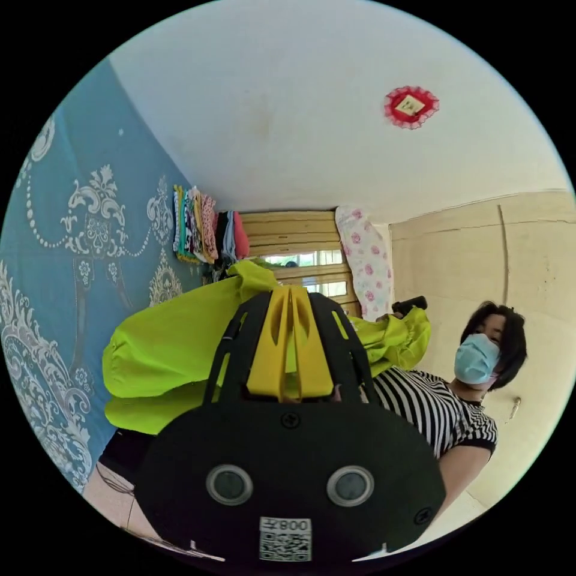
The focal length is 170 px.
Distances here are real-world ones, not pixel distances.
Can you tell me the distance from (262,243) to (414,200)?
200.8 centimetres

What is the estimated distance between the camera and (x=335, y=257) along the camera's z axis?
2076 millimetres

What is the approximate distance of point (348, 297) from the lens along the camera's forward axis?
2185 millimetres

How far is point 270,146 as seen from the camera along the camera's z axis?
77.5 cm

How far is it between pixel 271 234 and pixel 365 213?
1.380 metres

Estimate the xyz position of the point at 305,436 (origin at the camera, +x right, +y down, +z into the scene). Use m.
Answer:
(0.005, 0.046, 0.043)

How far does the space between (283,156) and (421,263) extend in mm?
2691

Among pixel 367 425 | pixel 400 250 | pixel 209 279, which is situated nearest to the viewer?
pixel 367 425

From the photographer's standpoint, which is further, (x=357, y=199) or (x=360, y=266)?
(x=360, y=266)

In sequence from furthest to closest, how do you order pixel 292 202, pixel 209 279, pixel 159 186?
pixel 292 202 → pixel 209 279 → pixel 159 186

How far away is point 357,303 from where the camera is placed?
221.5 centimetres

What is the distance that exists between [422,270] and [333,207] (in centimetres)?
187.5

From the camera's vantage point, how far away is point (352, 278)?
214.7 centimetres

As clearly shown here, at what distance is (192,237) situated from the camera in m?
0.817

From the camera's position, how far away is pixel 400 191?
55.31 inches

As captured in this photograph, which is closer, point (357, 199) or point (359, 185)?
point (359, 185)

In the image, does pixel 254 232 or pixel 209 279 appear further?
pixel 254 232

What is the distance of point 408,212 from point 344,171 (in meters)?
1.715

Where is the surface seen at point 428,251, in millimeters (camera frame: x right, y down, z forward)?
(2232, -682, 2129)

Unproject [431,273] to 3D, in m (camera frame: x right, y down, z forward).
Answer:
(2.297, -0.336, 2.160)

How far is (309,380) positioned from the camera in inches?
2.55

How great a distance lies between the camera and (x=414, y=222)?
7.374 feet

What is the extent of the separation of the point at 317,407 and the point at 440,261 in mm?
3058
